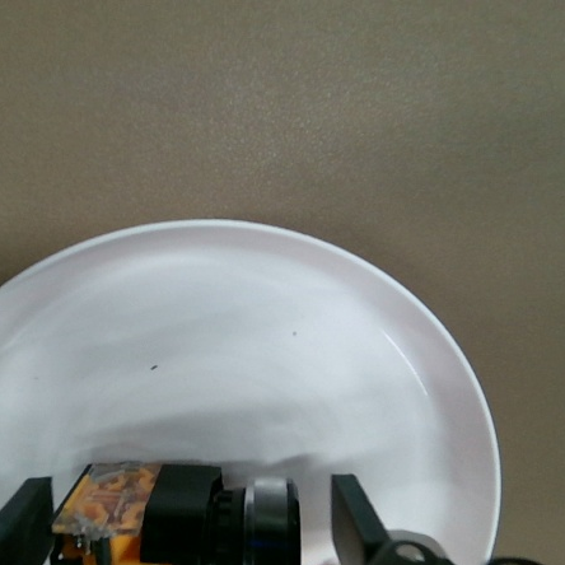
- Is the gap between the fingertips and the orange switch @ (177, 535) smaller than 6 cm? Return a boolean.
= true
